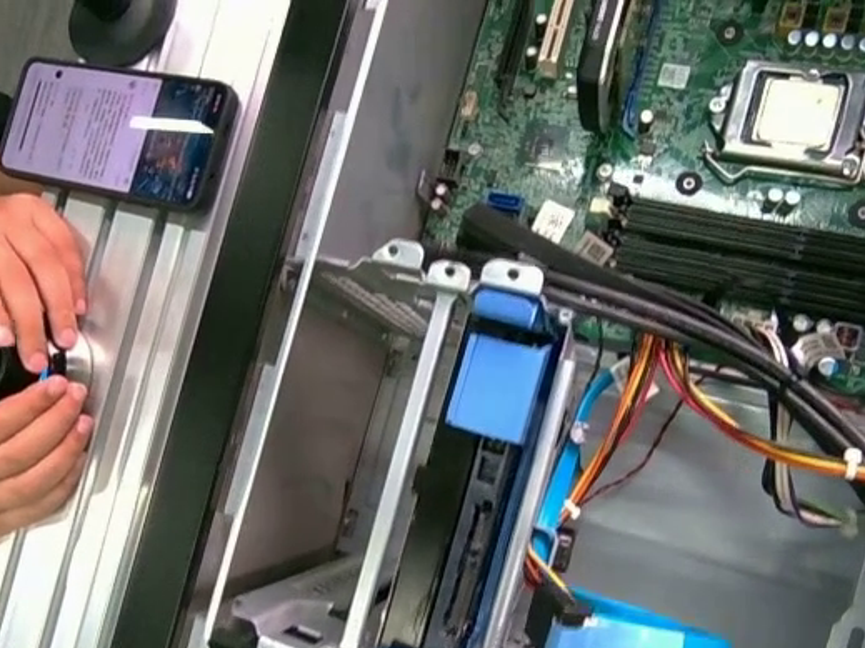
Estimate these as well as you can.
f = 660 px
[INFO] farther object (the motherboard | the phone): phone
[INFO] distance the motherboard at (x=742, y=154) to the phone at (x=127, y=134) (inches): 13.6
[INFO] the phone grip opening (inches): 3.1
